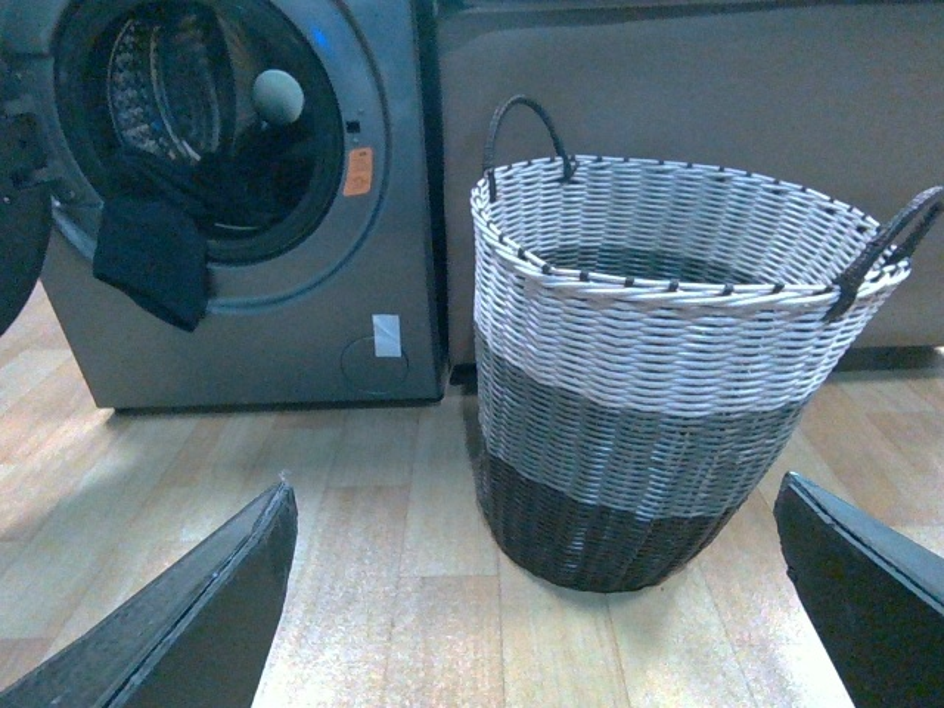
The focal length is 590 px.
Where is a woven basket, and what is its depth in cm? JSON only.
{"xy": [660, 328], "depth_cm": 49.5}
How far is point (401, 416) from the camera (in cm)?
102.6
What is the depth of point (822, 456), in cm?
88.7
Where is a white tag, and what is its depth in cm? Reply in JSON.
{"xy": [388, 347], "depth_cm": 93.9}
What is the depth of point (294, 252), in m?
0.857
